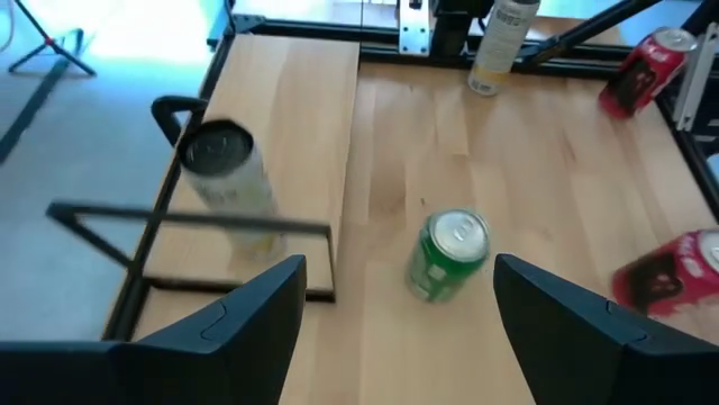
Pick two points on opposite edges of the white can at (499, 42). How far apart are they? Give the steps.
True size ~ 5.3 cm
Endpoints: (484, 35), (518, 51)
Size in the image = sqrt((518 - 484)**2 + (51 - 35)**2) = 38 px
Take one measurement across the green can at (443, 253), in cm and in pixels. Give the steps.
True size ~ 5.9 cm
Endpoints: (416, 244), (479, 267)
Size in the image = sqrt((479 - 416)**2 + (267 - 244)**2) = 67 px
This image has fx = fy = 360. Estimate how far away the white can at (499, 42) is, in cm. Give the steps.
Distance = focal length * true size / size in the image = 360 * 5.3 / 38 = 50.2 cm
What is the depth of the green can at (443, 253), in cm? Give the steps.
Distance = focal length * true size / size in the image = 360 * 5.9 / 67 = 31.7 cm
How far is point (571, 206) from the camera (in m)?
0.488
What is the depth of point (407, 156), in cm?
51.8
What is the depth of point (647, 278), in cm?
37.6
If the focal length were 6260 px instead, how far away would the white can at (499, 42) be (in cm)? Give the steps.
Distance = focal length * true size / size in the image = 6260 * 5.3 / 38 = 873.1 cm
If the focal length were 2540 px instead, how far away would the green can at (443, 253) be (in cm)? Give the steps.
Distance = focal length * true size / size in the image = 2540 * 5.9 / 67 = 223.7 cm
